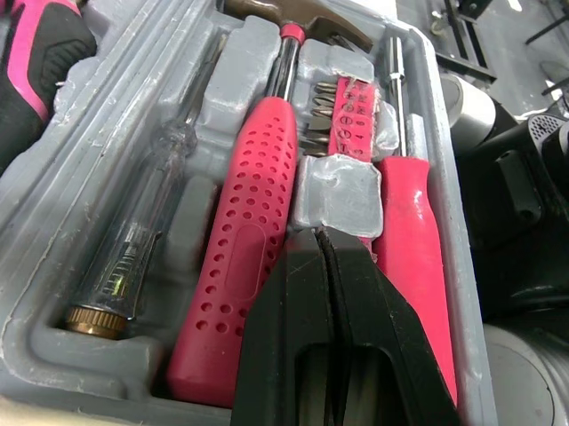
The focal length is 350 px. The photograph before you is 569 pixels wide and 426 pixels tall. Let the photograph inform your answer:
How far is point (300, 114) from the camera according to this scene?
0.142 m

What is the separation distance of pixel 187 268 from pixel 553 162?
0.222 m

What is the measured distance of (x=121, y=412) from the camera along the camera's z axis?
6.9cm

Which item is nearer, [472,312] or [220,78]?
[472,312]

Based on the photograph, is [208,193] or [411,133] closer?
[208,193]

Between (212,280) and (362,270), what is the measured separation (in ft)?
0.126

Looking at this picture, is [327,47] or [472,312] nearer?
[472,312]

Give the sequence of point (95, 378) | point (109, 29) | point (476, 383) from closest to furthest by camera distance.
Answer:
point (95, 378), point (476, 383), point (109, 29)

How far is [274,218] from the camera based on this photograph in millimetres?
103

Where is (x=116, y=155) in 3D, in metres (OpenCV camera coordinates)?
(-0.047, -0.015, 0.095)

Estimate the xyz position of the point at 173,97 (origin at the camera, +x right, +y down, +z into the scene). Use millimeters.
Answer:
(-37, -36, 114)

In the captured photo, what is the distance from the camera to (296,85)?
0.146 m

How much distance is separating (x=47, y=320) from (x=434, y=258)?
10.2cm

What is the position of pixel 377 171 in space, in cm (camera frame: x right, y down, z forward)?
(3.1, -1.3, 12.2)

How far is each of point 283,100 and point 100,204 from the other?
0.237ft

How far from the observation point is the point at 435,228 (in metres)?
0.115

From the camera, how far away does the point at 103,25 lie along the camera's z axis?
0.125 m

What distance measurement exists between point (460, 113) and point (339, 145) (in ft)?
0.666

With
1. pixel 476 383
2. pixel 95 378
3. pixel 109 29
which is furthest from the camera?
pixel 109 29

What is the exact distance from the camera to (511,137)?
23.7 centimetres

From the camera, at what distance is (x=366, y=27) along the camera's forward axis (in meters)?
0.179

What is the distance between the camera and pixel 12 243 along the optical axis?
0.257 feet

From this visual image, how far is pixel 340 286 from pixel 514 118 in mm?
317
